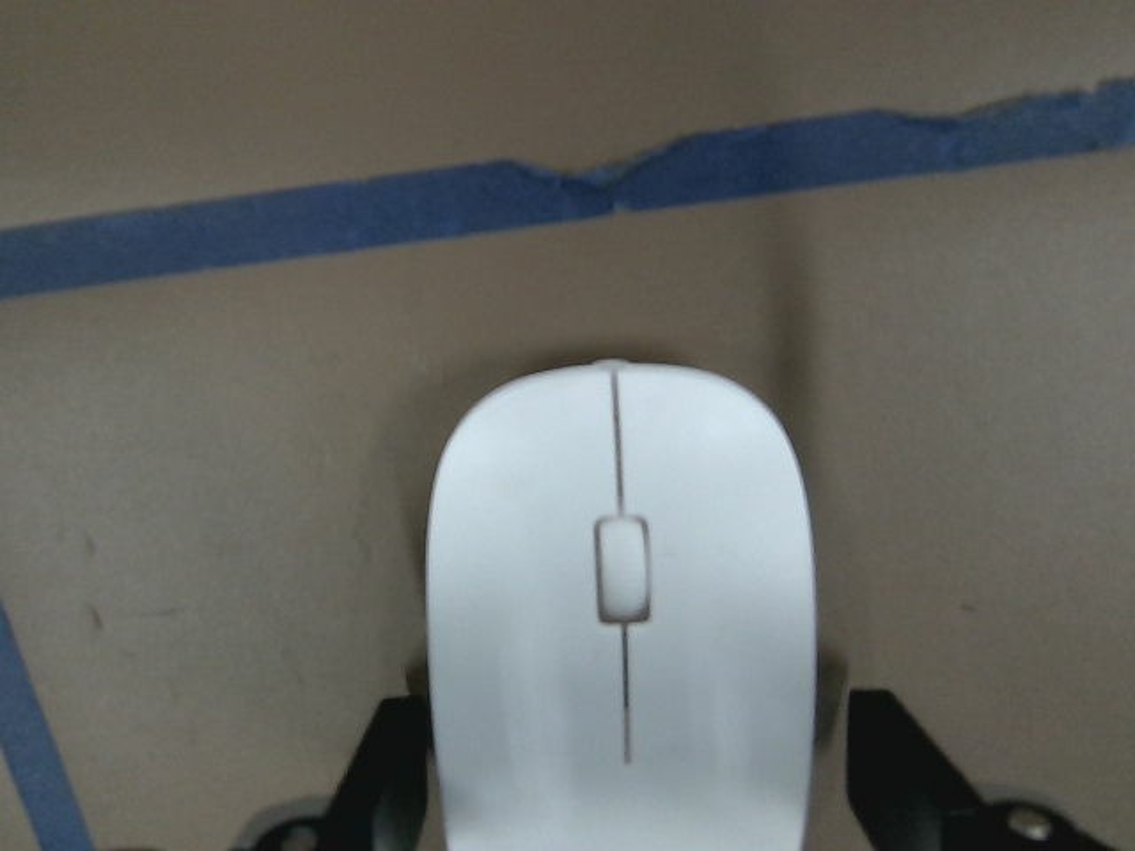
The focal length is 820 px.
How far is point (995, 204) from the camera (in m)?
0.124
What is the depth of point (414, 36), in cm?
11.5
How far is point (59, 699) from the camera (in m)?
0.147
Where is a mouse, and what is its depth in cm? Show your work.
Pixel: (621, 571)
Edges: (428, 605), (814, 605)
Apparent size = 814 - 428 = 386 px
Real size ≈ 5.9 cm
Depth = focal length · real size / apparent size = 820 · 5.9 / 386 = 12.5 cm
